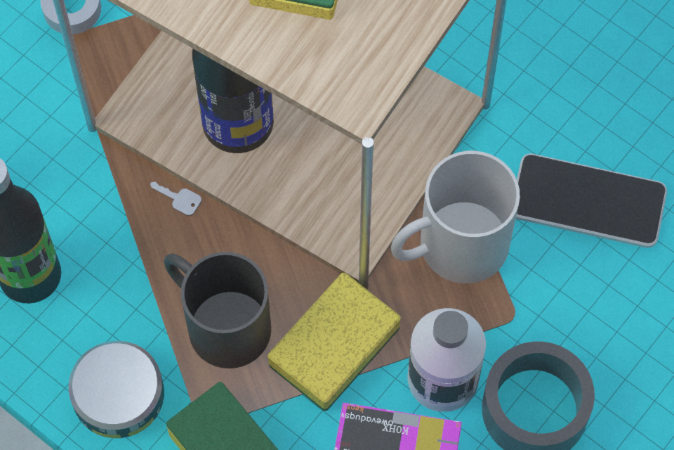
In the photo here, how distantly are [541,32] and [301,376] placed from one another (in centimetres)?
44.3

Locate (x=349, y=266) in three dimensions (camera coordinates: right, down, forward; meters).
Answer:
(0.012, 0.039, 1.814)

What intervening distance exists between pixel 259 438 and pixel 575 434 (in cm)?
28.2

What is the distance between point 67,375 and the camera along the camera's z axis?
1.786 m

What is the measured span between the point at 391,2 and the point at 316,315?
0.337m

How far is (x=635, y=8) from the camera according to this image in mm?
1939

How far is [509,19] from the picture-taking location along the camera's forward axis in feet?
6.344

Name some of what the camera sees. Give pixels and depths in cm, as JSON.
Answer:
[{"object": "mug", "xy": [224, 305], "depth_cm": 180.6}, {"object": "bottle", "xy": [446, 359], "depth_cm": 167.2}]

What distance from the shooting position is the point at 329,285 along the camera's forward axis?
1818 millimetres

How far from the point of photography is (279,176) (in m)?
1.851

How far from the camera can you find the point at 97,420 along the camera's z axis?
68.18 inches

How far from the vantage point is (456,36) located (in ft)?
6.318

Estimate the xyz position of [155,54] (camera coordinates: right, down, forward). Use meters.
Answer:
(-0.180, -0.169, 1.904)

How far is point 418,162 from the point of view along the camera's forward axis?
6.093 ft

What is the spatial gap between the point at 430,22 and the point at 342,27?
0.072 meters
